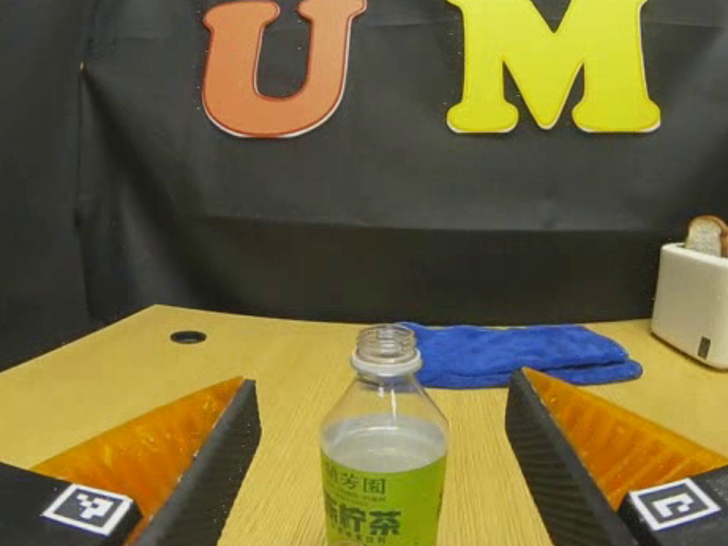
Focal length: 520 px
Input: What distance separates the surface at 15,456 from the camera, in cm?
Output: About 31.7 centimeters
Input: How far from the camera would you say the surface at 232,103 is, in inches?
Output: About 30.0 inches
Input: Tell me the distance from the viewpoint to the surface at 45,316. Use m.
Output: About 0.794 meters
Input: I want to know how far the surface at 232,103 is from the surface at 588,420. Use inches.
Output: About 30.8 inches
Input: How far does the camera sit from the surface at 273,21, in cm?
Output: About 72.8 centimeters
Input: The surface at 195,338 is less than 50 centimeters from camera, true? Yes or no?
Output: No
